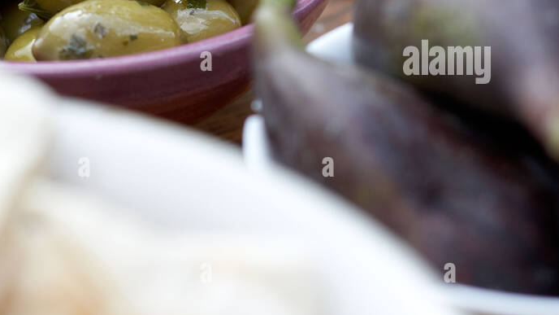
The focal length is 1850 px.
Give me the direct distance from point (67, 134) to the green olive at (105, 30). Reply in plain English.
0.06 metres
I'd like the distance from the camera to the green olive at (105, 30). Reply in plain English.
Maybe 0.34 metres.
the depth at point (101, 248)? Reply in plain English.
Looks like 0.27 metres.
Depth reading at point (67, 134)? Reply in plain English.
Depth: 0.29 metres.
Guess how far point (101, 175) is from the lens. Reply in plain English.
Point (101, 175) sits about 0.28 metres away.
